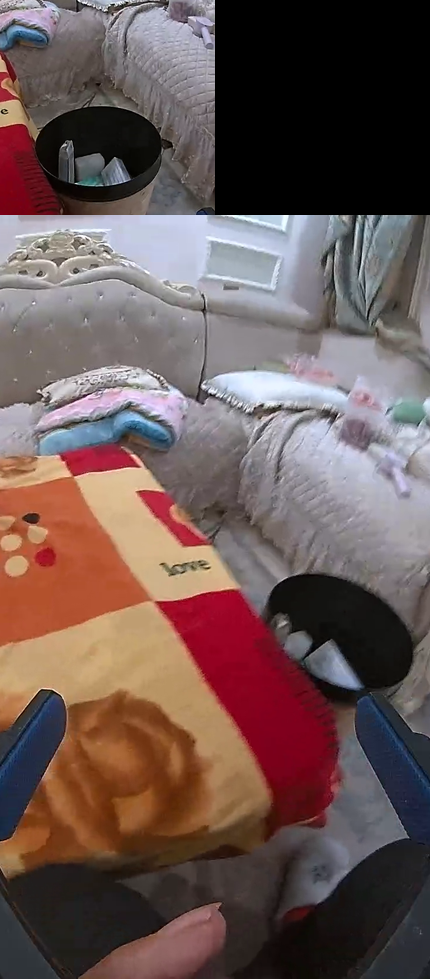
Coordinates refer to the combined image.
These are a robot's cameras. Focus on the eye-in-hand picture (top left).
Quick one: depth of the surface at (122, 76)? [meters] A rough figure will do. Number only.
1.29
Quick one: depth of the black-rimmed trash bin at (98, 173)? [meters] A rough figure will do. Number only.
0.50
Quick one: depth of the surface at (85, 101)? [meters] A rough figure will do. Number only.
1.37
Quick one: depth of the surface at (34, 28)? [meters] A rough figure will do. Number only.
1.14
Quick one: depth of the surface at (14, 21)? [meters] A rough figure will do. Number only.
1.11
